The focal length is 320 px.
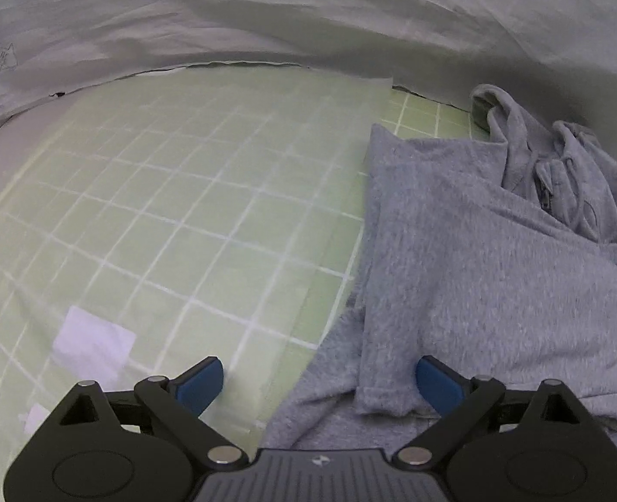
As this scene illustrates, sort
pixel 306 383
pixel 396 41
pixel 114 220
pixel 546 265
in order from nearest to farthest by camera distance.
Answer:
pixel 306 383 → pixel 546 265 → pixel 114 220 → pixel 396 41

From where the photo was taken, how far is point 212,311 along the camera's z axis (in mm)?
174

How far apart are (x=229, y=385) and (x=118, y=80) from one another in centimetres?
47.2

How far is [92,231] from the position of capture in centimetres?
20.8

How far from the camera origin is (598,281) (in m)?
0.167

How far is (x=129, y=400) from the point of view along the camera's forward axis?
0.261 feet

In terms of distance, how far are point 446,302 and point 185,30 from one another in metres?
0.451

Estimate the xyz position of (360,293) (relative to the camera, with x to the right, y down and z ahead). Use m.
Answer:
(0.027, 0.022, 0.168)

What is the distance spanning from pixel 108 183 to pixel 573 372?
0.371 meters

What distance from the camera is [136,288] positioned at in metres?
0.181

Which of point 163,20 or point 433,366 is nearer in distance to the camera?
point 433,366

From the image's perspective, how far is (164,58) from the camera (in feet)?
1.221

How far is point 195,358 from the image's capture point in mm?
157

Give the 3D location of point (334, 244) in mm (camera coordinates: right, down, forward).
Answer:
(16, -4, 204)

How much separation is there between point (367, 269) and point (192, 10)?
41.5 cm

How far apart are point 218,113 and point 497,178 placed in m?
0.262

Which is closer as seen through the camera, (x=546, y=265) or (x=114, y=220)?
(x=546, y=265)

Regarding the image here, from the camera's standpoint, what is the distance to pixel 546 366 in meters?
0.139

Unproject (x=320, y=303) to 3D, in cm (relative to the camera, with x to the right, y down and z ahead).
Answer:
(0.7, 2.9, 17.9)

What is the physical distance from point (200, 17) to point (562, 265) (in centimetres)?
48.3

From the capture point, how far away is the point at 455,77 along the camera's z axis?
30.6 cm

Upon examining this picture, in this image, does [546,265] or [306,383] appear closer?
[306,383]

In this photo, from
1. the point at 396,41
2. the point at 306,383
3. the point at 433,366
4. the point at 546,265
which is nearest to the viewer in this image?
the point at 433,366
